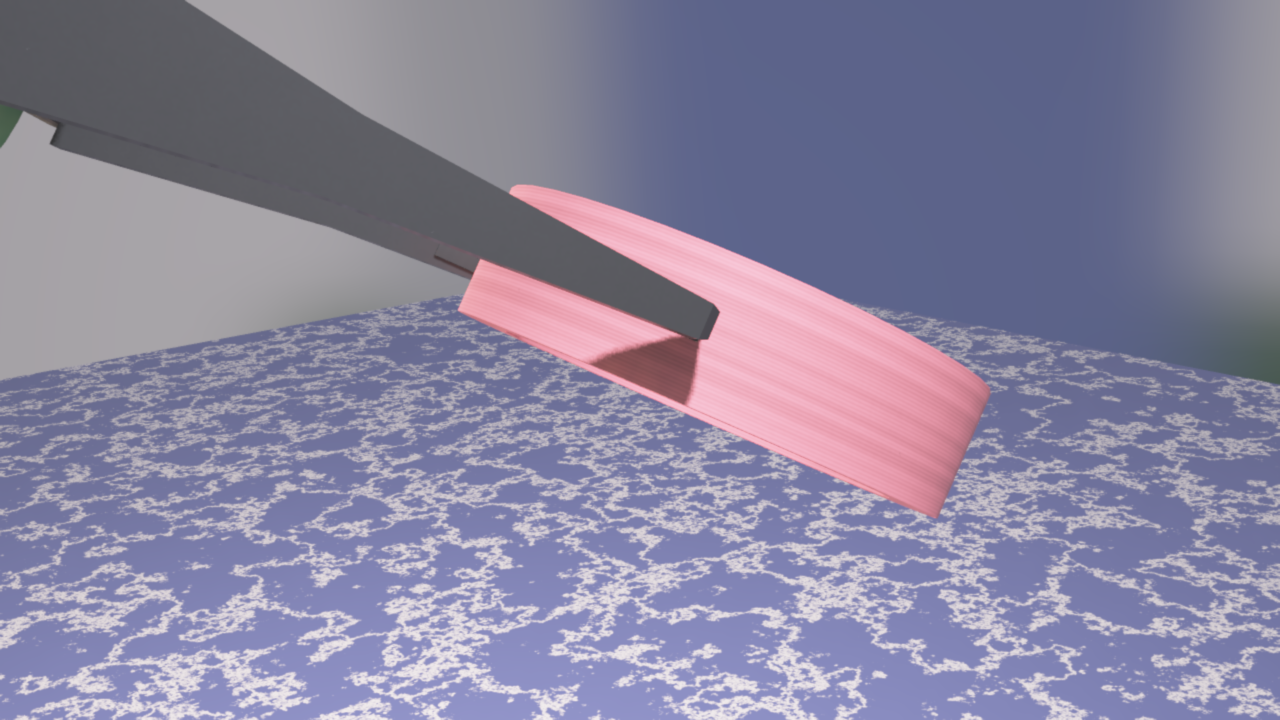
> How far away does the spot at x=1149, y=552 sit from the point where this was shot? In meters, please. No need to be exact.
2.87 m.
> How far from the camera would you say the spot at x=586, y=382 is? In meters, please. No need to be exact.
4.29 m.
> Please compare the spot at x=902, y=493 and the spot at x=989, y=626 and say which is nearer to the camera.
The spot at x=902, y=493.
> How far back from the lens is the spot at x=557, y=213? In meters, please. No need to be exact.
0.23 m.
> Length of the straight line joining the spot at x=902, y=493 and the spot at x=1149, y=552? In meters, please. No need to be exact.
2.84 m.
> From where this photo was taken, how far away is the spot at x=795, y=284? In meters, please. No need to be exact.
0.21 m.
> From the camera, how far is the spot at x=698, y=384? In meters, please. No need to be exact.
0.21 m.
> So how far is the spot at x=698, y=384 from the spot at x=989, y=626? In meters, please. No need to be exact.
2.49 m.
